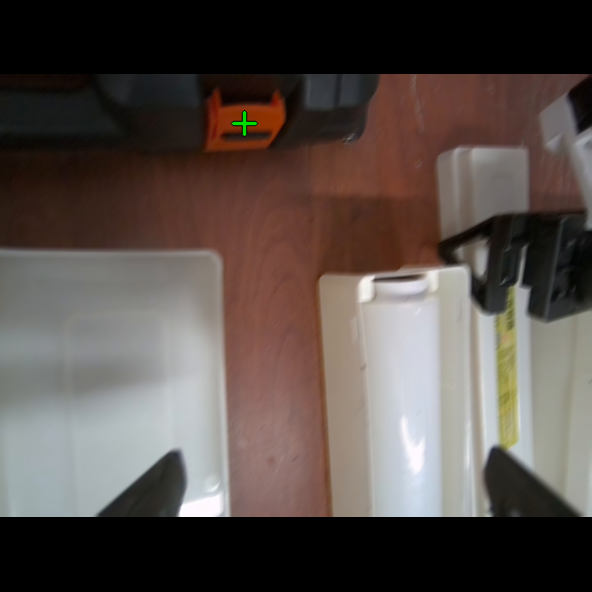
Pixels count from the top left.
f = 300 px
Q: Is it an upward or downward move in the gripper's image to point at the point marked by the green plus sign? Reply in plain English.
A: Up, toward the point marked by the green plus sign.
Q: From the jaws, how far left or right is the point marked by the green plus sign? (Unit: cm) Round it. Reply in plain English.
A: From here, 4 cm to the left.
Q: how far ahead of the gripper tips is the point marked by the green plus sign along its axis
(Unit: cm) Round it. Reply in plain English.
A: Approximately 10 cm.
